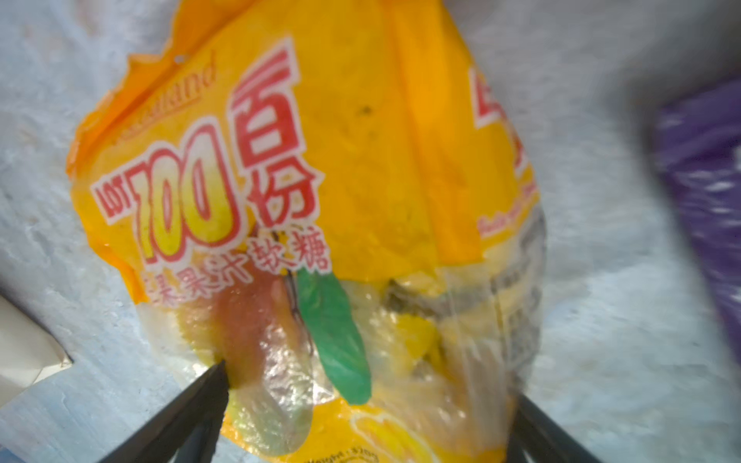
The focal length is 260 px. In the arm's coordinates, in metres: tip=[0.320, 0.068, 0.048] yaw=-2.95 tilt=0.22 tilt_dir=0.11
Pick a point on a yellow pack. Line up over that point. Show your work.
Yellow pack: pixel (227, 147)
Spot straight below the gripper: (373, 307)
Gap right in the image ~ -0.032 m
Gap up in the image ~ 0.076 m
Image right, in the arm's axes = (cos(yaw), sin(yaw)) = (cos(-2.95), sin(-2.95)) = (-0.982, -0.190)
Image up, in the arm's axes = (-sin(yaw), cos(yaw)) = (0.190, -0.982)
Move = gap right * image right + gap up * image up = -0.032 * (-0.982, -0.190) + 0.076 * (0.190, -0.982) = (0.046, -0.069) m
Target = tip + move = (0.320, 0.068) + (0.046, -0.069) = (0.366, -0.001) m
Distance to move = sqrt(0.046**2 + (-0.069)**2) = 0.083 m
Lined up before the move (within 0.02 m)? 0.083 >= 0.02, so no
